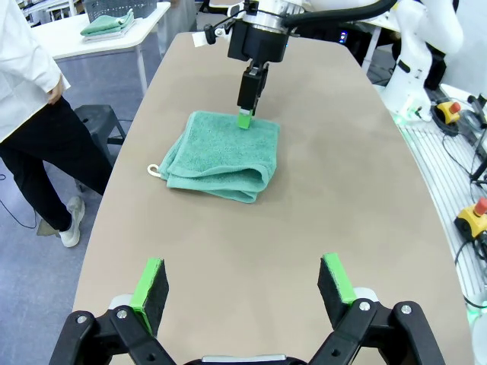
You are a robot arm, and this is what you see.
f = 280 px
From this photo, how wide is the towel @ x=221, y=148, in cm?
approximately 18.9 cm
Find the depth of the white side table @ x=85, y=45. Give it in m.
approximately 0.823 m
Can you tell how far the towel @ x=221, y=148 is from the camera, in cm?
approximately 48.7 cm
